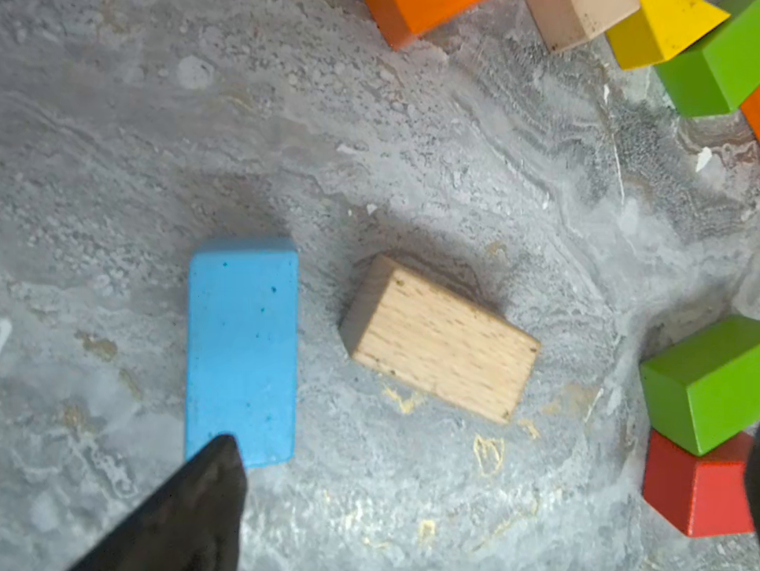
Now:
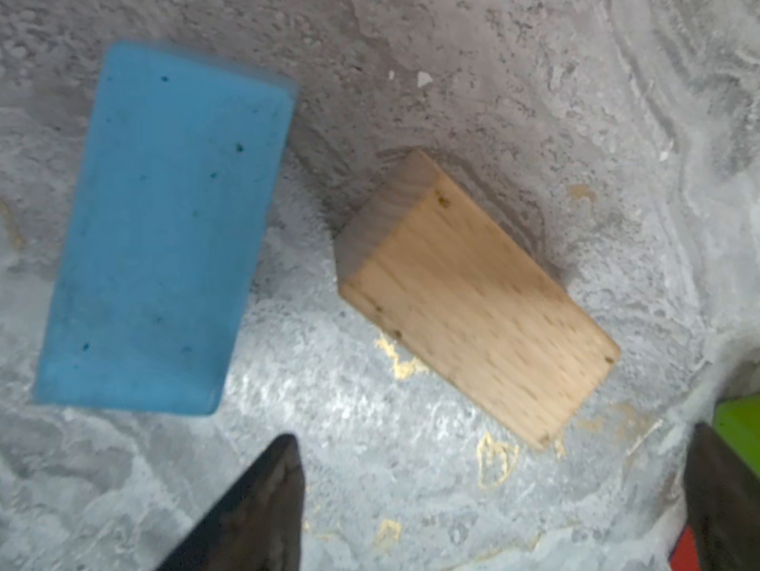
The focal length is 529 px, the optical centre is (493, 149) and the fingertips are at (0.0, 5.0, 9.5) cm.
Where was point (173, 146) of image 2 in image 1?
[237, 300]
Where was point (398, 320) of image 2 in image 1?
[390, 363]
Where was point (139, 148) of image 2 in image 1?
[218, 307]
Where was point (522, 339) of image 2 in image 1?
[471, 352]
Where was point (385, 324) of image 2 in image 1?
[383, 369]
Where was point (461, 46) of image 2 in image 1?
[389, 180]
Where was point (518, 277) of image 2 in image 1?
[458, 314]
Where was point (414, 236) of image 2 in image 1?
[388, 309]
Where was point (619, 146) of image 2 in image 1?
[512, 208]
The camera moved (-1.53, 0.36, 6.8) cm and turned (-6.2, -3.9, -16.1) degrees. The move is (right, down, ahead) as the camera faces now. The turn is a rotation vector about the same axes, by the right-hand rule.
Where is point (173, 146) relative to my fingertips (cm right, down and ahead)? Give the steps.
In image 1: (237, 300)
Lens distortion: small
With the camera's turn undone = (237, 300) rotated by (6.2, 3.9, 16.1) degrees = (261, 169)
Disparity in x = 261 - 173 = 88 px
Pixels from centre = 261 - 493 = -232 px
Depth = (focal length * move right - pixels from centre * move ahead) / disparity = (529 * (-1.53) - (-232) * 6.8) / 88 = (-809.37 - (-1577.6)) / 88 = 768.23 / 88 = 8.7 cm
Right of the camera = (x - centre x) * depth / focal length = (173 - 493) * 8.7 / 529 = -5.3 cm
Down from the camera = (y - centre y) * depth / focal length = (146 - 149) * 8.7 / 529 = 0.0 cm
Offset = (right, down, depth) - fingertips = (-5.3, 0.0, 8.7) - (0.0, 5.0, 9.5) = (-5.3, -5.0, -0.8) cm
Between the fingers? no
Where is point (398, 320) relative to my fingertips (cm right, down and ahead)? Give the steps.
In image 1: (390, 363)
Lens distortion: small, but non-square pixels can throw off triangulation
Depth by eye ~ 10.2 cm
Right of the camera ~ -1.8 cm
Down from the camera ~ 3.1 cm
Offset = (right, down, depth) - fingertips = (-1.8, 3.1, 10.2) - (0.0, 5.0, 9.5) = (-1.8, -1.9, 0.7) cm
Between the fingers? maybe
